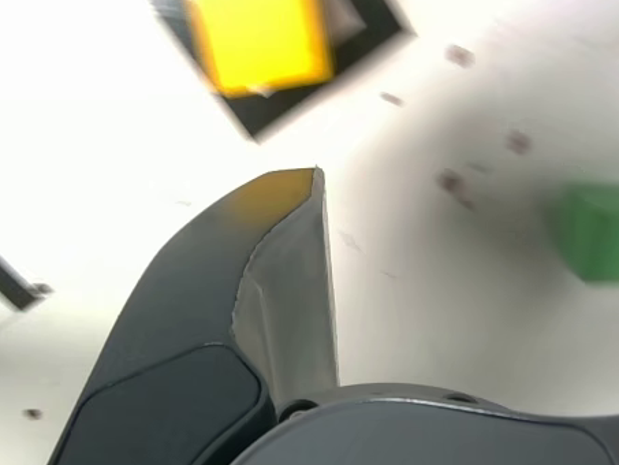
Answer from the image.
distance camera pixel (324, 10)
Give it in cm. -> 25.3 centimetres
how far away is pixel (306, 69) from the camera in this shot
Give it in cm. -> 18.4 centimetres
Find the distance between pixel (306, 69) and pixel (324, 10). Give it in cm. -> 8.6 centimetres
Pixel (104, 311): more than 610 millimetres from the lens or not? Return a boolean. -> false
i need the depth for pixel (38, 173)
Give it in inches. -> 11.7 inches
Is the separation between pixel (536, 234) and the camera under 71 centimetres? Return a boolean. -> true
